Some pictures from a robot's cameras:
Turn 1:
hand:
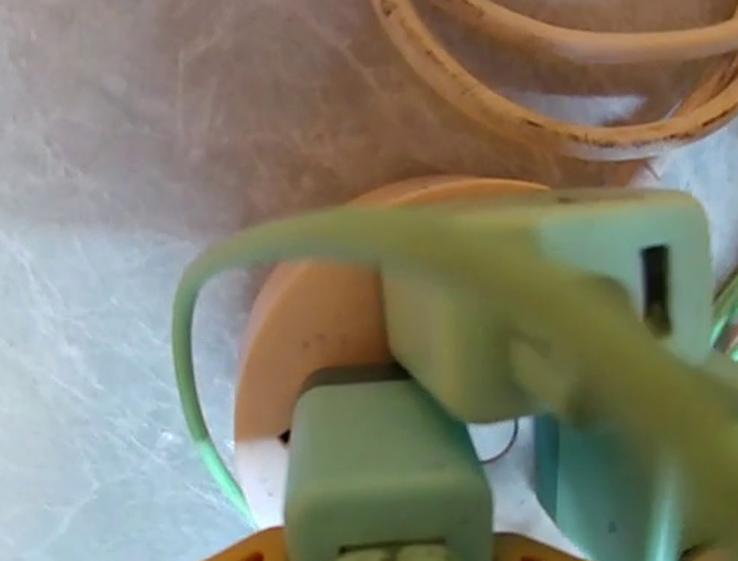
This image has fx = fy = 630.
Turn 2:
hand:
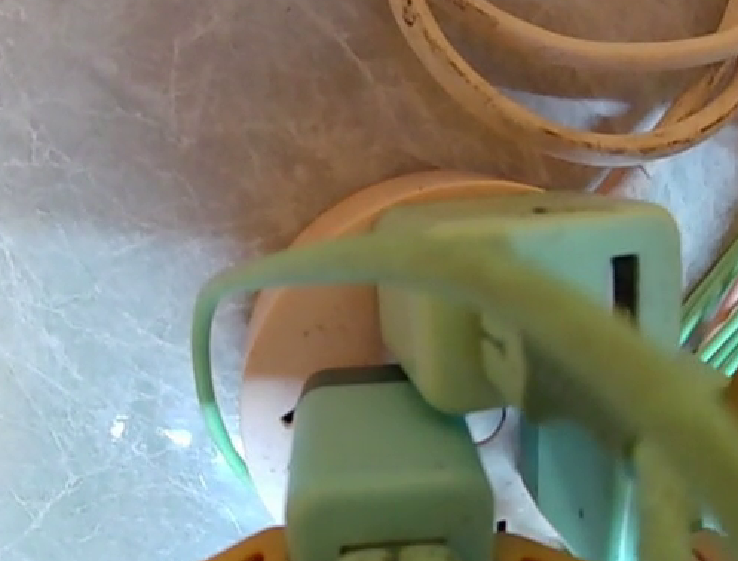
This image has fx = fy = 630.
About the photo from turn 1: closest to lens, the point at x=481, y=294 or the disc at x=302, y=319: the point at x=481, y=294
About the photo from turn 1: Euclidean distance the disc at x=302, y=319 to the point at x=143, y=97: 3.0 inches
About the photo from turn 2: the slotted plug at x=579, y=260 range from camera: 3.0 inches
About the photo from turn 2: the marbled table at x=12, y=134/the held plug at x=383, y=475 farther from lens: the marbled table
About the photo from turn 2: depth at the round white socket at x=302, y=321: 4.6 inches
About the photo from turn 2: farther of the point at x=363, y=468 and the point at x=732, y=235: the point at x=732, y=235
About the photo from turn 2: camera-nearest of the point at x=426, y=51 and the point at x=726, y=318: the point at x=426, y=51
